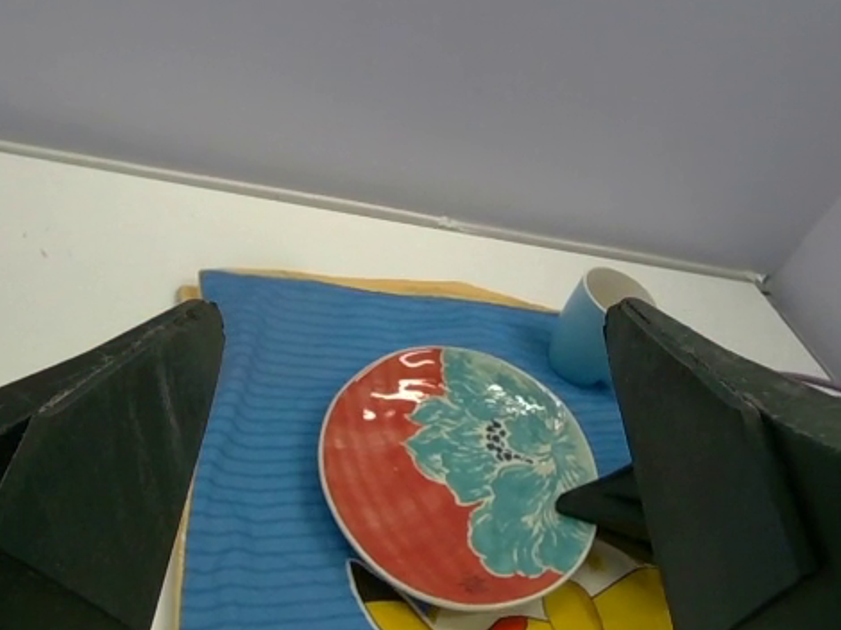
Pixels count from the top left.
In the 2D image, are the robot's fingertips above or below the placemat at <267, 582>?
Above
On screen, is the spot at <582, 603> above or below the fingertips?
Below
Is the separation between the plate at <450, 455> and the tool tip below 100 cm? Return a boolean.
True
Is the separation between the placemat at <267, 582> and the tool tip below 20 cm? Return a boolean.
False
